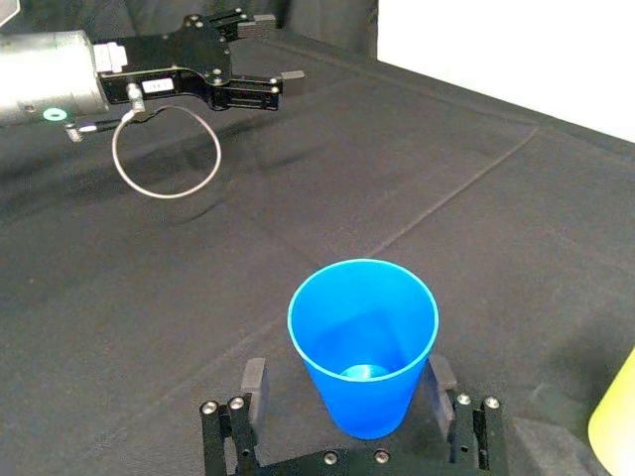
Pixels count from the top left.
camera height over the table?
roughly 22.1cm
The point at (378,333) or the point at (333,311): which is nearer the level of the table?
the point at (378,333)
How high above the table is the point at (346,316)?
roughly 4.8cm
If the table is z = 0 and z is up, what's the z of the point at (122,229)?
roughly 0.0cm
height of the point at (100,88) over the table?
roughly 11.8cm
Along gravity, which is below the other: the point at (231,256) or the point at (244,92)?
the point at (231,256)
